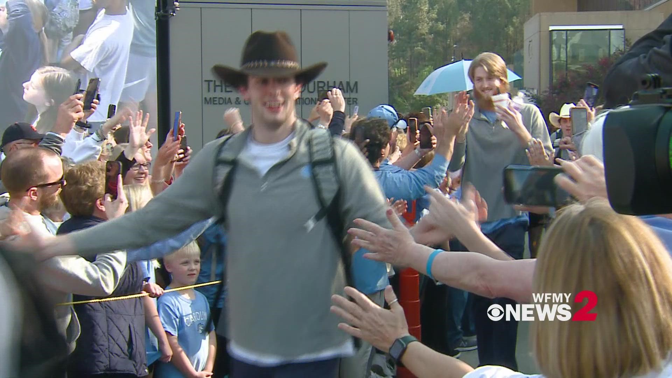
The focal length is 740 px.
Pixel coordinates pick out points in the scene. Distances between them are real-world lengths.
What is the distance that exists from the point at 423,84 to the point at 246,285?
32.6ft

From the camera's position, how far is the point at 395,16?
65.2m

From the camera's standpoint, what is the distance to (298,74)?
10.3 feet

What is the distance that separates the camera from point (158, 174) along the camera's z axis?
4.80 m

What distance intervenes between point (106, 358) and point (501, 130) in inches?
110

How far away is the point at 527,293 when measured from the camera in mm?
2262

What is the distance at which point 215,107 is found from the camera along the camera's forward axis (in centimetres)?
1310

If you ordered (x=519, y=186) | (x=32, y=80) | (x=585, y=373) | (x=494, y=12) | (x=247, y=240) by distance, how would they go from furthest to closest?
1. (x=494, y=12)
2. (x=32, y=80)
3. (x=247, y=240)
4. (x=519, y=186)
5. (x=585, y=373)

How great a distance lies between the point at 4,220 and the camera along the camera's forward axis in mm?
3053

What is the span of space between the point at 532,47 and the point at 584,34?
335 cm

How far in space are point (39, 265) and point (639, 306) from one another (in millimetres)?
1954

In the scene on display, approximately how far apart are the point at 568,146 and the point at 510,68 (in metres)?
44.2

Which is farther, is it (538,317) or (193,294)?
(193,294)

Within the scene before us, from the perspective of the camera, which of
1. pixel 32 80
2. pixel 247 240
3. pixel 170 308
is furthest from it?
pixel 32 80

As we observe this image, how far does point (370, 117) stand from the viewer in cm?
561

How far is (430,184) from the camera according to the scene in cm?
435

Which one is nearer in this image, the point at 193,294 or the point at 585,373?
the point at 585,373

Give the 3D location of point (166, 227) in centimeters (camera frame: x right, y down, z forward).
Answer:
(-71, 16, 310)

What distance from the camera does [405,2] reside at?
68.0m

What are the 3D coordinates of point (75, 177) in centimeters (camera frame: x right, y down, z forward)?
(-136, -6, 387)

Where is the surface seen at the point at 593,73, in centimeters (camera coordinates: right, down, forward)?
(1107, -497, 3197)

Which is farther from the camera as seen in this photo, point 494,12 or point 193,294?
point 494,12

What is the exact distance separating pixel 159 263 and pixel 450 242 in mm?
2719
